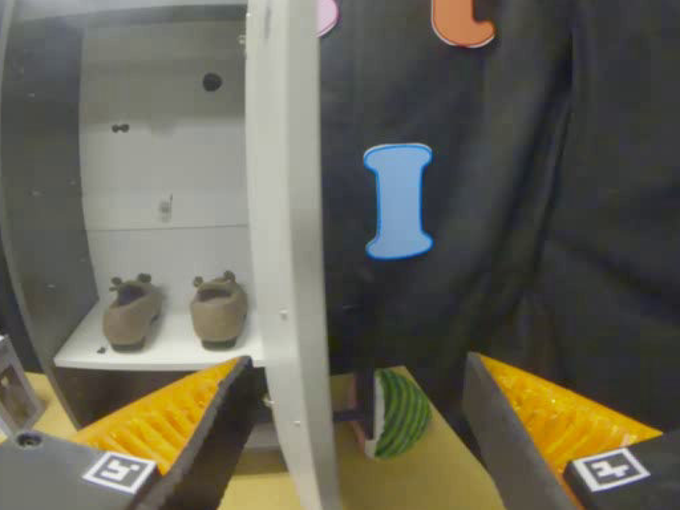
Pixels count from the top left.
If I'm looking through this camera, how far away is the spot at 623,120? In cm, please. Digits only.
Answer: 75.4
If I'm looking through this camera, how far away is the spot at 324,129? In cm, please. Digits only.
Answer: 92.3
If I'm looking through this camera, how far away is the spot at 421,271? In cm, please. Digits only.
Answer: 104.9
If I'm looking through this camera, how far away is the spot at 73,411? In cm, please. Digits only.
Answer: 56.5
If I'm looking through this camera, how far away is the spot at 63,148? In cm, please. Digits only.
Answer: 61.5
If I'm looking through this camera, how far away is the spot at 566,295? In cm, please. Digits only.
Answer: 97.7
